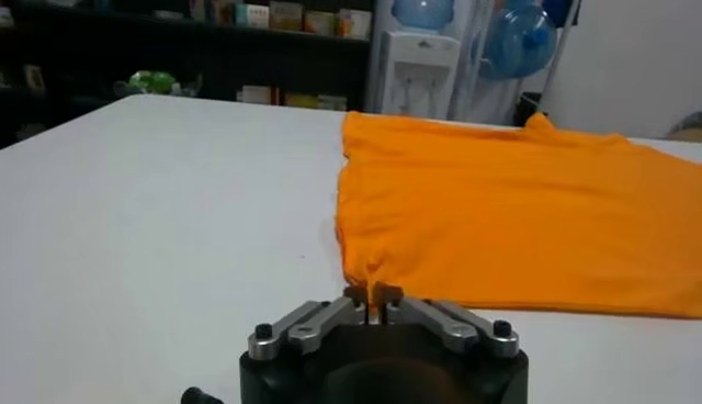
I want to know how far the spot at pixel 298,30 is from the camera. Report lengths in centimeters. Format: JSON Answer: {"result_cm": 167.0}
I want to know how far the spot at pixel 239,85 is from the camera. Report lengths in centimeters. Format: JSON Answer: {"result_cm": 187.3}
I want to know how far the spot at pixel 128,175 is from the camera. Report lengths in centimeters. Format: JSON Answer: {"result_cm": 35.0}
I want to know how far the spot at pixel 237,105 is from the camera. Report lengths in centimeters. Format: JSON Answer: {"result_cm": 59.8}
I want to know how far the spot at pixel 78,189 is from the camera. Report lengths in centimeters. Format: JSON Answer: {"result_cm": 31.7}
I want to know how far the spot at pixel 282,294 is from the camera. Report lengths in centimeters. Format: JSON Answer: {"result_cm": 22.8}
